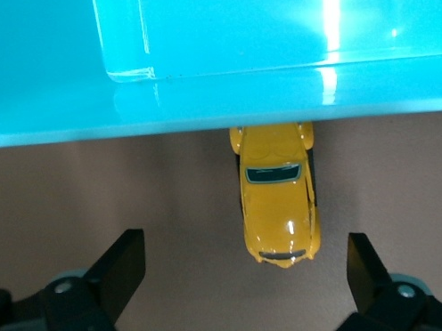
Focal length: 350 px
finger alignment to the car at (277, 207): 15 millimeters to the right; 12 millimeters up
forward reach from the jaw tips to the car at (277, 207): 29 millimeters
